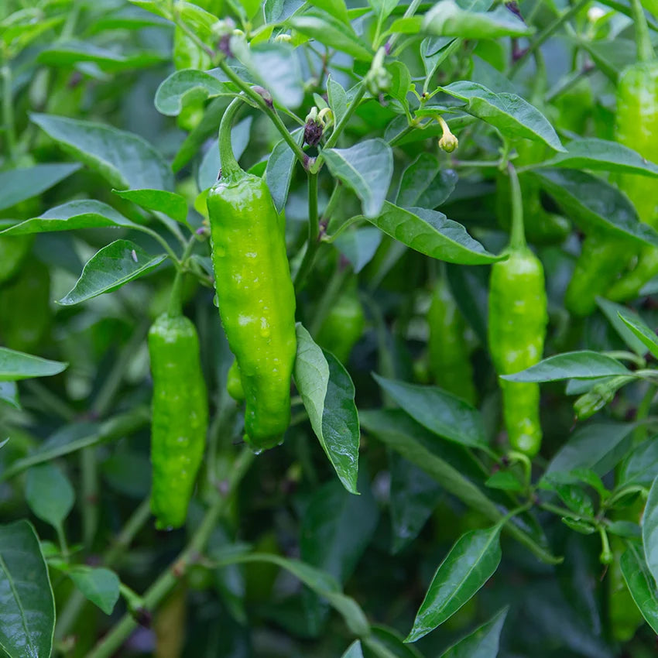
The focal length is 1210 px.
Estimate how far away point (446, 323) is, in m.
0.557
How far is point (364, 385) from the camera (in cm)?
63.1
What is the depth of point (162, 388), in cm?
46.5
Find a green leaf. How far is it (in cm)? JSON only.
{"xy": [440, 466], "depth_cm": 47.9}
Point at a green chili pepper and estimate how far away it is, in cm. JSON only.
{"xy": [254, 290], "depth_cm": 41.3}
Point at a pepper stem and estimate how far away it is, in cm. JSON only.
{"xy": [516, 210], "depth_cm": 47.8}
